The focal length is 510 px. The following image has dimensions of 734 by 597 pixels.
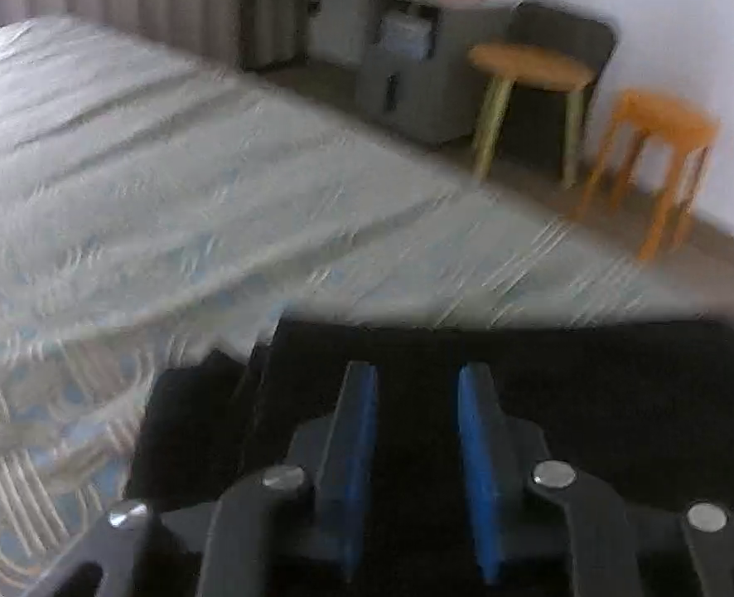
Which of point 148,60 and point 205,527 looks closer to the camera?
point 205,527

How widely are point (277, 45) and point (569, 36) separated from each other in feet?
4.628

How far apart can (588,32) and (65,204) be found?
5.022ft

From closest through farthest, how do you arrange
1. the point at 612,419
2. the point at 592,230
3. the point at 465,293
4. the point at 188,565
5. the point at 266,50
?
the point at 188,565, the point at 612,419, the point at 465,293, the point at 592,230, the point at 266,50

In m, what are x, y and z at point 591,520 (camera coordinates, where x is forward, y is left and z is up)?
(0.065, -0.032, -0.033)

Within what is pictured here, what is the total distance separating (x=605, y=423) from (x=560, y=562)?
0.132m

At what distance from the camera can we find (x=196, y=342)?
0.287 m

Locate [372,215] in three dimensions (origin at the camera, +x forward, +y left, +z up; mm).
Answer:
(389, -4, 63)

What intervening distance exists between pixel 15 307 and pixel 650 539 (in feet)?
1.197

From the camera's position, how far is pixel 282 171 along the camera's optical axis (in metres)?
0.434

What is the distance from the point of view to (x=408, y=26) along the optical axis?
4.781ft

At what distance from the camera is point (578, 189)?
5.038ft

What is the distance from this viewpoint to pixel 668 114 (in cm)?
110.0

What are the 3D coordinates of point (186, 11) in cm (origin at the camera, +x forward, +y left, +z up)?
(180.1, 78.2, 116.7)

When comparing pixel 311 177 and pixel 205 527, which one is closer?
pixel 205 527

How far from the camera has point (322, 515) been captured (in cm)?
7.3

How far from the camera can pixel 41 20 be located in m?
0.999

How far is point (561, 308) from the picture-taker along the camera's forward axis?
31.8 centimetres

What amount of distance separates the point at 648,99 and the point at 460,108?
0.617 m

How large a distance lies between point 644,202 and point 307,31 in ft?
5.744

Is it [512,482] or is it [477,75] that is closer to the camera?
[512,482]

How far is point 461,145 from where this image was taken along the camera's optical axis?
1.692 metres

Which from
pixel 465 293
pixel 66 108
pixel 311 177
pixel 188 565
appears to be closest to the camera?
pixel 188 565
